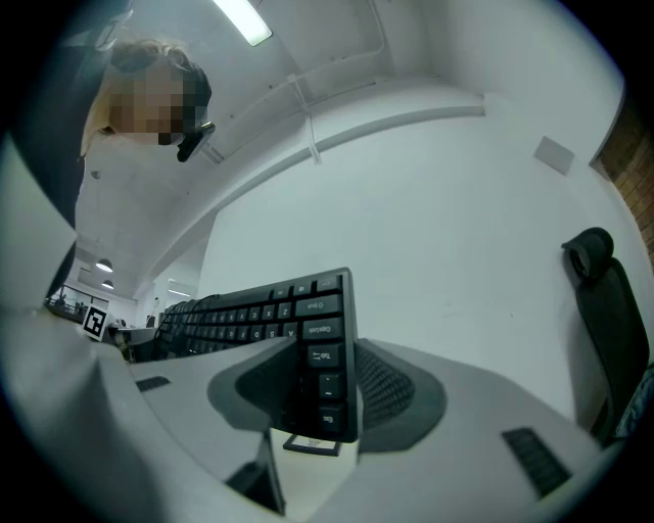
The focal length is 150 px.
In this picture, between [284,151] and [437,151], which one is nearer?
[437,151]

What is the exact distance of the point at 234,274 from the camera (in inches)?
30.28

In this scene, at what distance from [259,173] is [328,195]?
25.91 inches

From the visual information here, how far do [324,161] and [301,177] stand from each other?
0.534 feet

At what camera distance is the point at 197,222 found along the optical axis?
4.106 ft

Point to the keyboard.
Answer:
[307, 326]

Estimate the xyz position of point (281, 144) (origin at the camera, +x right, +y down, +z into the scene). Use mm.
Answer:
(-405, -1024, 1126)

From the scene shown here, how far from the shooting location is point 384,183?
1.999ft

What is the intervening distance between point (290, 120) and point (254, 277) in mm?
1786

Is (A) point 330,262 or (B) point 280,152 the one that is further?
(B) point 280,152

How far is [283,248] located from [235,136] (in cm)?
214.0

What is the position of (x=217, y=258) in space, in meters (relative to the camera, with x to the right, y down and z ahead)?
(-0.738, -0.020, 0.900)

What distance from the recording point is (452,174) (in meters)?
0.501

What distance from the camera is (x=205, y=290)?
83.9cm

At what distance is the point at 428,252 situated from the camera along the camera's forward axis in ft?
1.475

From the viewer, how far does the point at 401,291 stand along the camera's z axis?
1.459 ft

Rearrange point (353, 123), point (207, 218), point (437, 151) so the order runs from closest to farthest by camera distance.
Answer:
1. point (437, 151)
2. point (353, 123)
3. point (207, 218)

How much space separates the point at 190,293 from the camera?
322.2 centimetres
